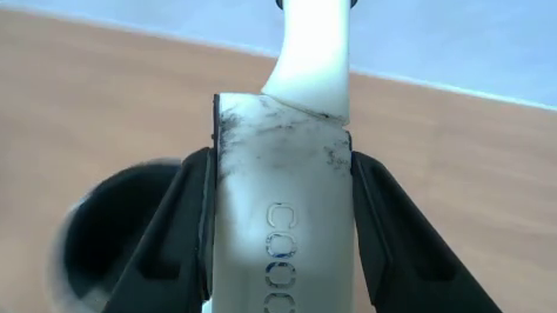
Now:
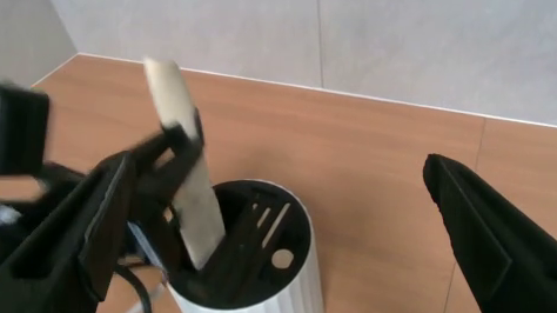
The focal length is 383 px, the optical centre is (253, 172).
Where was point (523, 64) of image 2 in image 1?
[491, 34]
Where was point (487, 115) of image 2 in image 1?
[449, 89]
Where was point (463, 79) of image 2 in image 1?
[428, 48]
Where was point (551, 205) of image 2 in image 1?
[510, 185]
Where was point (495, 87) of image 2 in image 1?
[460, 58]
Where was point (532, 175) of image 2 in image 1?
[492, 154]
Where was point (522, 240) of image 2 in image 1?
on the gripper
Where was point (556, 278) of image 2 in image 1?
on the gripper
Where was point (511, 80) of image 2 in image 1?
[477, 51]
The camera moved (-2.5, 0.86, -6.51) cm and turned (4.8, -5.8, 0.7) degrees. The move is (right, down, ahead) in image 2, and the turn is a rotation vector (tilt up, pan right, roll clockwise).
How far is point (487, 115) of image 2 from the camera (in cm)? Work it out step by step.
Match in image 1: (449, 89)
Lens distortion: small
With the camera's turn undone = (449, 89) rotated by (-4.8, 5.8, -0.7) degrees = (496, 115)
Shift in x = 496 - 487 = 9 px, too small to triangulate
Depth ~ 70.3 cm
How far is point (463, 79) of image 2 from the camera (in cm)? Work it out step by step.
Match in image 1: (428, 48)
Lens distortion: small
With the camera's turn undone = (428, 48) rotated by (-4.8, 5.8, -0.7) degrees = (471, 75)
Shift in x = 471 - 463 = 8 px, too small to triangulate
Depth ~ 67.4 cm
